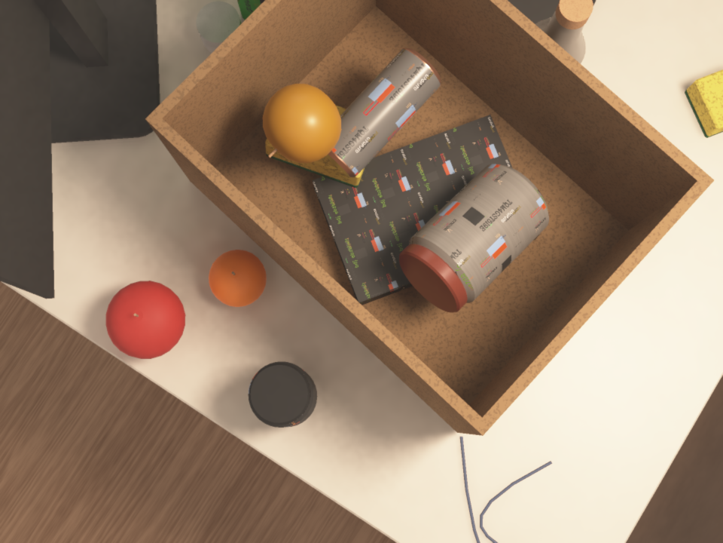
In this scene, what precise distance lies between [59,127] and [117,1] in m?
0.158

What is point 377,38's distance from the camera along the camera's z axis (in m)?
1.077

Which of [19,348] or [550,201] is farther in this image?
[19,348]

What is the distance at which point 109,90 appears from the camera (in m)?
1.060

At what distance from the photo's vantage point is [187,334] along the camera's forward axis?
3.372 feet

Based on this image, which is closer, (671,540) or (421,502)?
(421,502)

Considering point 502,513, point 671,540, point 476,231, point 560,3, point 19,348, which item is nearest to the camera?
point 560,3

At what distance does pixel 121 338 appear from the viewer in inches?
37.84

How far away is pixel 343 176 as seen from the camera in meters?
0.995

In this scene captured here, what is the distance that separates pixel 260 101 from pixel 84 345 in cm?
80.0

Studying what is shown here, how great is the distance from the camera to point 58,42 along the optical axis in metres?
1.069

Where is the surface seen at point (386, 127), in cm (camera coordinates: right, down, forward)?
(2.5, -14.1, 93.8)

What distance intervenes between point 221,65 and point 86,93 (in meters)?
0.273

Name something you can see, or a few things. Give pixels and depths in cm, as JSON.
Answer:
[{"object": "jar", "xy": [282, 394], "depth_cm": 91.9}, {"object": "can", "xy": [383, 110], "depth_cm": 93.2}]

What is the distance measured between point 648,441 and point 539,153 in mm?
332

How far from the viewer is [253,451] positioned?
1619mm

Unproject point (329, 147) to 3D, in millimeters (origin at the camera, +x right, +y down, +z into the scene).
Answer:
(-30, -117, 897)

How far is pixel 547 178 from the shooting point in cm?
105.1
